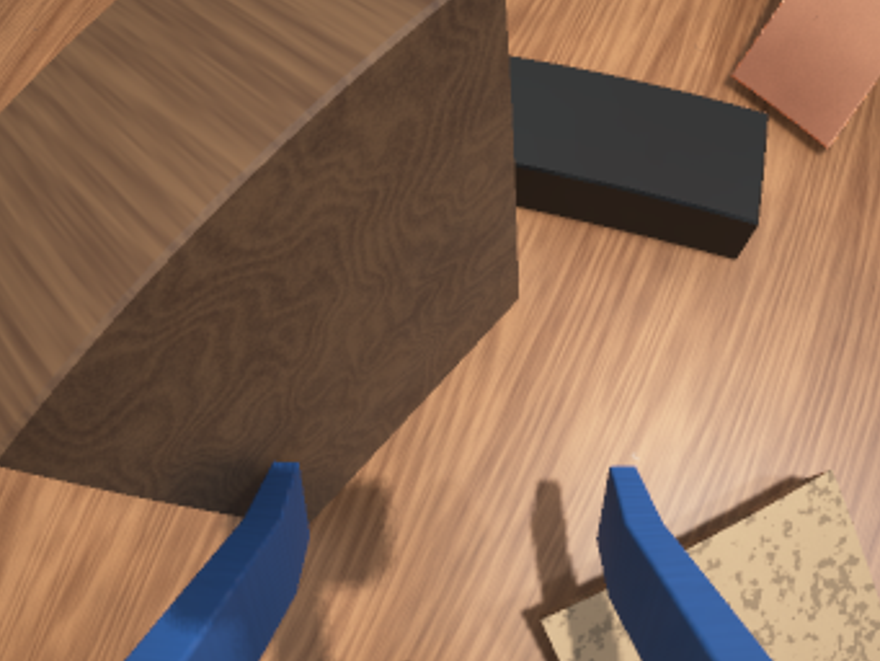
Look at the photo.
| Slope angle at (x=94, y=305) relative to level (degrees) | 2 |
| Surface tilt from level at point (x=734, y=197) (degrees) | 0 |
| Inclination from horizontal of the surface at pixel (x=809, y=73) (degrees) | 38 |
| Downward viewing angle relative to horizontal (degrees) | 70 |
